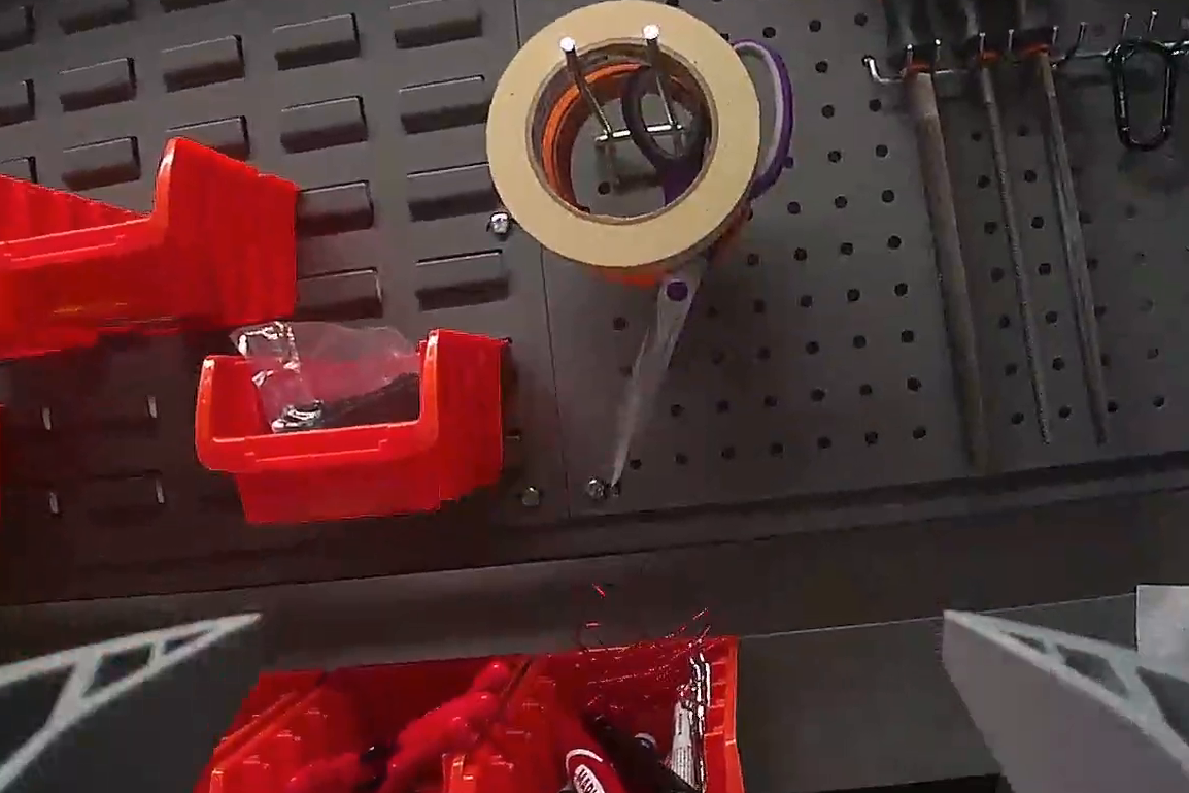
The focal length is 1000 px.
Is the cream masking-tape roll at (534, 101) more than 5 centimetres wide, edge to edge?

Yep.

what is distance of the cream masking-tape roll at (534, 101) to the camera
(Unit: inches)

16.7

